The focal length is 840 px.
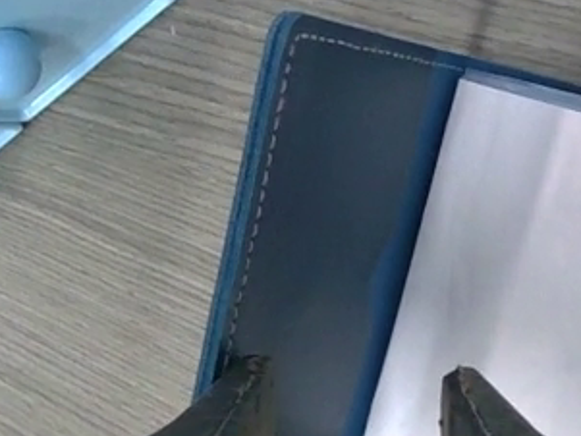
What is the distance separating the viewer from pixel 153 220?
0.26m

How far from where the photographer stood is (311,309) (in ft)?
0.52

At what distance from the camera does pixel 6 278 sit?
295mm

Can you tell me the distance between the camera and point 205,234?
0.805 feet

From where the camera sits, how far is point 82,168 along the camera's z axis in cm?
27.0

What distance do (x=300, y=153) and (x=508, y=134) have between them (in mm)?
55

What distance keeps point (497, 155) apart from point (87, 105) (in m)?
0.14

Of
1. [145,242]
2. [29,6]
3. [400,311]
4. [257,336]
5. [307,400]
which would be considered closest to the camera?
[257,336]

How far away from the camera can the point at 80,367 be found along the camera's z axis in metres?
0.28

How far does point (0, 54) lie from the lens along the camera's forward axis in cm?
22.1

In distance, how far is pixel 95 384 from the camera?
0.28m

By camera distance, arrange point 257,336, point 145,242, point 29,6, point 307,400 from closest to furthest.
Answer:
point 257,336
point 307,400
point 29,6
point 145,242

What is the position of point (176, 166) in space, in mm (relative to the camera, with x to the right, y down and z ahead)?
(-32, -14, 249)

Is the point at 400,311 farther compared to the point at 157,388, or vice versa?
the point at 157,388

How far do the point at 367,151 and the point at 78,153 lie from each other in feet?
0.46

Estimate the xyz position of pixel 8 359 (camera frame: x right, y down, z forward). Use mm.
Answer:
(-98, 50, 298)

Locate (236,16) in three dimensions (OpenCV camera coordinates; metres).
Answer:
(-0.014, -0.054, 0.233)

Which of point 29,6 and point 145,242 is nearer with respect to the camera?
point 29,6

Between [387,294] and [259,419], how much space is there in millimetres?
67

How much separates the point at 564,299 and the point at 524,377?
0.064 ft

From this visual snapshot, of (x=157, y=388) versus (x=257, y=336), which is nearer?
(x=257, y=336)

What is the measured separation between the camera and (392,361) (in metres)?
0.19
